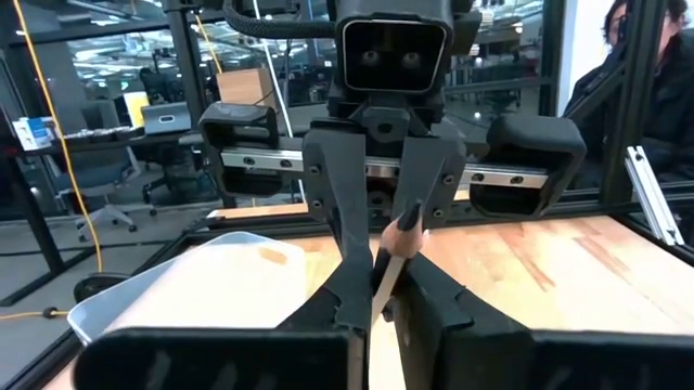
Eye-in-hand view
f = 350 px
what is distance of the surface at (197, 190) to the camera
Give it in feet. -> 11.8
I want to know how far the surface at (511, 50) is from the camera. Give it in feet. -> 10.6
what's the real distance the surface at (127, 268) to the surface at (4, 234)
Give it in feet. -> 6.5
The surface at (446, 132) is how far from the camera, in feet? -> 0.6
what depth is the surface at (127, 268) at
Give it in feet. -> 8.0
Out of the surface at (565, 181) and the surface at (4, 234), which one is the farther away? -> surface at (4, 234)
